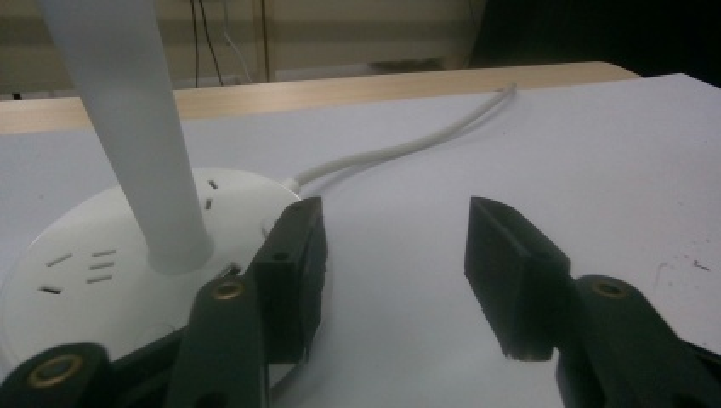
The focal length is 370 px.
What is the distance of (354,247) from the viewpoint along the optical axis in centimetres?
19.3

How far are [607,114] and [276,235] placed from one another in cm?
38.2

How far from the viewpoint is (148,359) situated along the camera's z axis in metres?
0.064

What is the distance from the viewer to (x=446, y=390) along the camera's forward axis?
0.142m

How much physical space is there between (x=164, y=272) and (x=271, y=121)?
0.169m

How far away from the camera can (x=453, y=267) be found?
18.9 centimetres

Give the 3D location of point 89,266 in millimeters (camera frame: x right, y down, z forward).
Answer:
(-99, 23, 134)

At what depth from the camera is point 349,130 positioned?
0.279 m

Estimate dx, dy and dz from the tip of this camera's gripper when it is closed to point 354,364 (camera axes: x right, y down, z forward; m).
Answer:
(-0.012, 0.058, 0.034)

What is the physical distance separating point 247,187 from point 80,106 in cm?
23.6

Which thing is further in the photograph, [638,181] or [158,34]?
[638,181]

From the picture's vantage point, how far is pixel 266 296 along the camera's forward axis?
73 millimetres

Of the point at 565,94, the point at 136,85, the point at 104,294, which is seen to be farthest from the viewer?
the point at 565,94

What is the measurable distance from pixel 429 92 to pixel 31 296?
0.355 metres

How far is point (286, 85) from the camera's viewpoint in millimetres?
378

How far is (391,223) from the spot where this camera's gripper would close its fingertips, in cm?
9.7

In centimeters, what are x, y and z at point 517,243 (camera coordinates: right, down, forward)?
(3.3, 0.9, 7.7)

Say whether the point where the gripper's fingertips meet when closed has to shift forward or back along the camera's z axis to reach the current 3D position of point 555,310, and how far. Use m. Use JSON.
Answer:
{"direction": "back", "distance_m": 0.039}

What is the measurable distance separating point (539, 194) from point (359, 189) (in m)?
0.120

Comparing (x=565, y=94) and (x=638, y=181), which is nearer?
(x=638, y=181)

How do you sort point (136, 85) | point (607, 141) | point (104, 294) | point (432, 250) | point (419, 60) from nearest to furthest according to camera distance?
point (136, 85) → point (104, 294) → point (432, 250) → point (607, 141) → point (419, 60)

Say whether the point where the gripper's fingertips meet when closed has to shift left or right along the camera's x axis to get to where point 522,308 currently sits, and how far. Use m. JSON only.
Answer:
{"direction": "right", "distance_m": 0.023}

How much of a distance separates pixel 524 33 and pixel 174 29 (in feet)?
3.855

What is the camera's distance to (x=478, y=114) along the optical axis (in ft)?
0.993

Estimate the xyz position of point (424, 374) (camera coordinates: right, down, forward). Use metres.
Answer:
(0.026, 0.068, 0.146)

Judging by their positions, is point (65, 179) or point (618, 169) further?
point (618, 169)

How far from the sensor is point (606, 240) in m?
0.216
